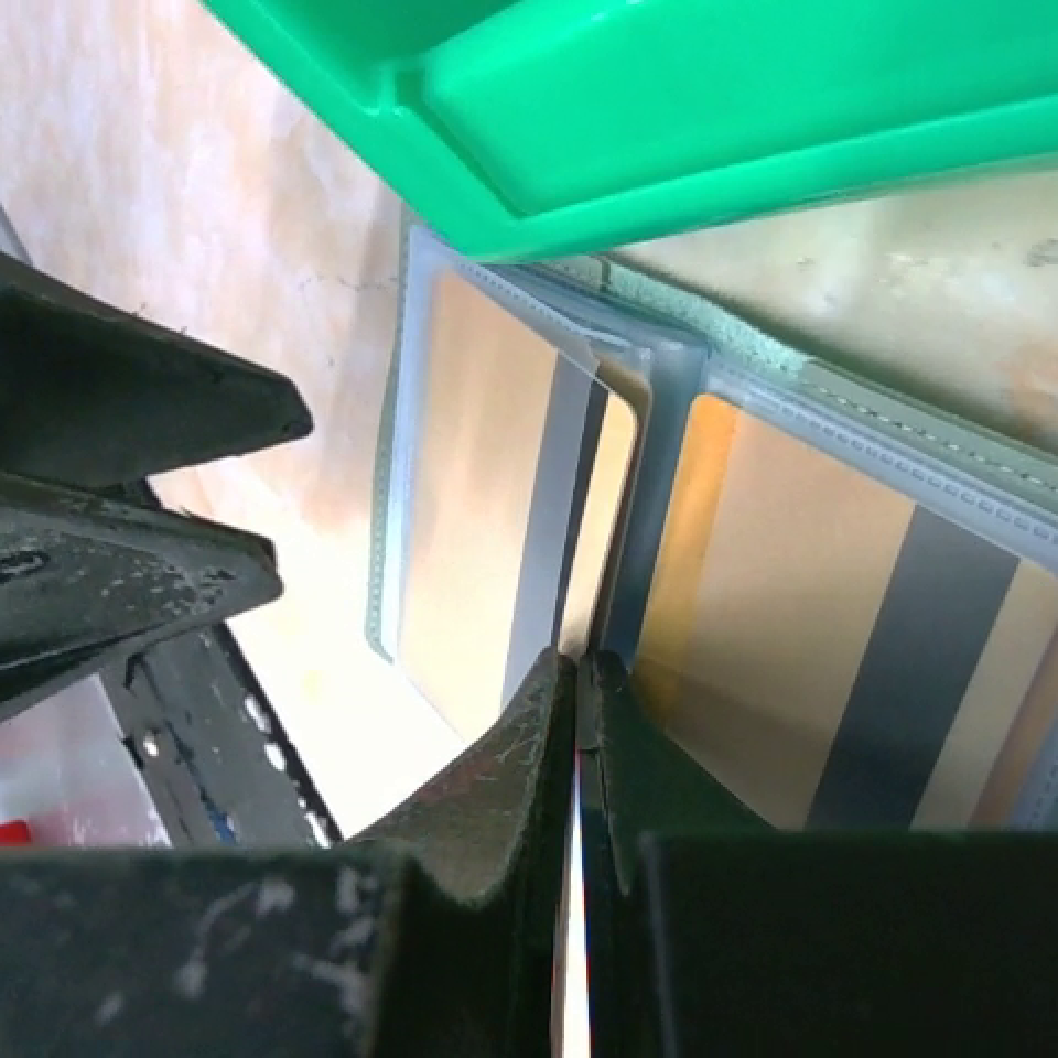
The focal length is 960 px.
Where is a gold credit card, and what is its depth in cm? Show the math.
Pixel: (851, 627)
Endpoints: (658, 564), (1008, 746)
Apparent size = sqrt((1008 - 658)**2 + (746 - 564)**2) = 394 px
Real size ~ 5.2 cm
Depth = focal length * real size / apparent size = 960 * 5.2 / 394 = 12.7 cm
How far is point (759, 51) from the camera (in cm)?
7.9
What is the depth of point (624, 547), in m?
0.14
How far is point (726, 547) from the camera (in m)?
0.13
